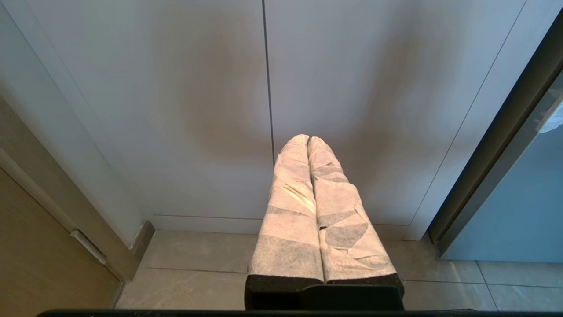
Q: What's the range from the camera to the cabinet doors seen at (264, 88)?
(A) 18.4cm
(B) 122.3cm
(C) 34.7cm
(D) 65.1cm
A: D
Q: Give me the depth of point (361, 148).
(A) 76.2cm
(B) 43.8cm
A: A
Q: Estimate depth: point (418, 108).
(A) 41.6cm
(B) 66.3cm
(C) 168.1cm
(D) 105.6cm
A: B
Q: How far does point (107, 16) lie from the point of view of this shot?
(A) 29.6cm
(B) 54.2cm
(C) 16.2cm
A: B
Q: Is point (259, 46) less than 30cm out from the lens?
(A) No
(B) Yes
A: A
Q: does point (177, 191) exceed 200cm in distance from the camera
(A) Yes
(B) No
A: B
